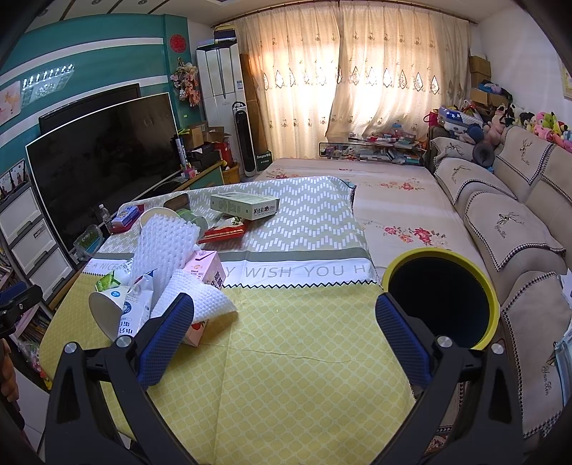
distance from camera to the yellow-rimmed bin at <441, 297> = 0.4 m.
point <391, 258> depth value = 1.0 m.
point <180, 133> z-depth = 1.9 m.
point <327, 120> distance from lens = 2.5 m.
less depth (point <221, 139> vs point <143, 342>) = Point <143, 342>.
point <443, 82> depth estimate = 1.6 m.
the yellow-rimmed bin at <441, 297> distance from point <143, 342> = 0.5 m.
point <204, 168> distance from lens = 2.0 m.
